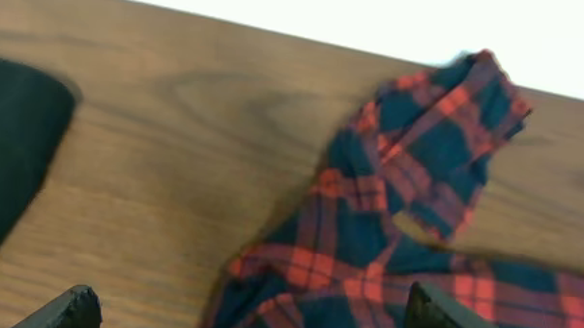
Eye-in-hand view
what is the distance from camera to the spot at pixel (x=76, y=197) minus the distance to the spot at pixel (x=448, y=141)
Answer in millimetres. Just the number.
-58
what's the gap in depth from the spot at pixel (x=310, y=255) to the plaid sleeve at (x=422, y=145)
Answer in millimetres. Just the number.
54
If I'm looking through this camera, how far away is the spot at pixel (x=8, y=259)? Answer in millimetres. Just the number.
280
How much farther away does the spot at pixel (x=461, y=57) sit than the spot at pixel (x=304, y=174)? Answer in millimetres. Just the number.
89
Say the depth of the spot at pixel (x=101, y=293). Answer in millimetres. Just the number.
286
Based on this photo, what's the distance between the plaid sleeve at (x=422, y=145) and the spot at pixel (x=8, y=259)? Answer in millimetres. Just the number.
320
